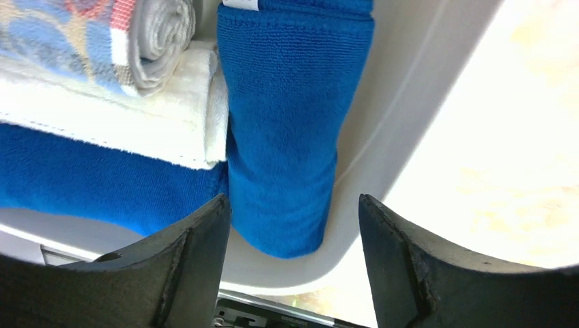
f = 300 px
### What is the distance that the fingertips are from the towel located at [109, 42] in centimeters?
10.6

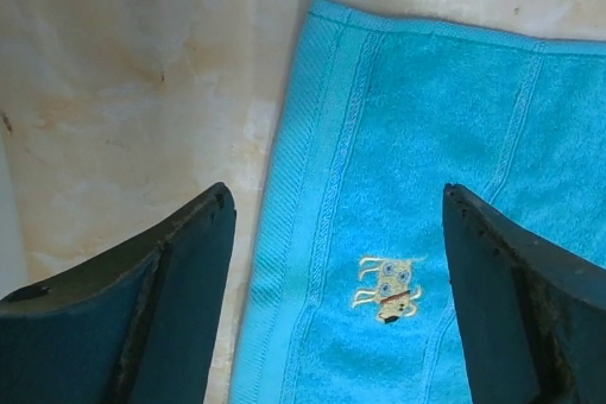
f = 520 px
### What is the distance that the fingertips are from the small embroidered motif located at [390, 295] in centimeters?
11.9

